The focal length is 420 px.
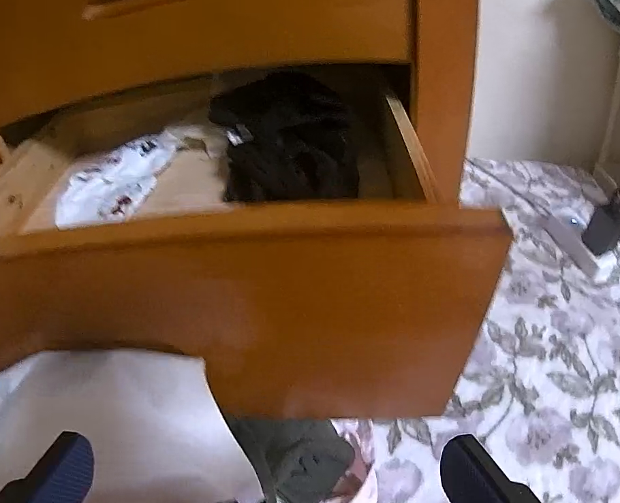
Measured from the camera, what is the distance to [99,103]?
0.413m

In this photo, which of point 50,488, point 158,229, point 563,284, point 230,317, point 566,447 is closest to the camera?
point 50,488

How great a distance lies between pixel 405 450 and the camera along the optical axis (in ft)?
1.105

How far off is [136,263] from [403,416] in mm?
178

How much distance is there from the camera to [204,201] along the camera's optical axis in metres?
0.342

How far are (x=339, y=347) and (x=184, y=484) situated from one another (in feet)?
0.319

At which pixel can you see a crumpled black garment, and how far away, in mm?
(290, 147), 333 mm

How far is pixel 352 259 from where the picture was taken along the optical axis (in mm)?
154

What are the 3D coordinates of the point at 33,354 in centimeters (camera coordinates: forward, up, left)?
(20.5, -5.7, 16.5)

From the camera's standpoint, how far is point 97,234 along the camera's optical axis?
15.5cm

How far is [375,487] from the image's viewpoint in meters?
0.290

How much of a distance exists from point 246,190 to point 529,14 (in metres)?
0.596

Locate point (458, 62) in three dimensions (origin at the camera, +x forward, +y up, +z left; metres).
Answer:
(0.278, 0.144, -0.113)

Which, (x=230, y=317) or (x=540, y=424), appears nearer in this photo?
(x=230, y=317)

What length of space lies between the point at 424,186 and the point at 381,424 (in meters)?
0.235

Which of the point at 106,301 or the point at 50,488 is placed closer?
the point at 50,488

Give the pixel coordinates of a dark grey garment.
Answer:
(307,463)

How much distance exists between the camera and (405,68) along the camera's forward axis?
1.033 ft

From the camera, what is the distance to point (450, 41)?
0.268 metres
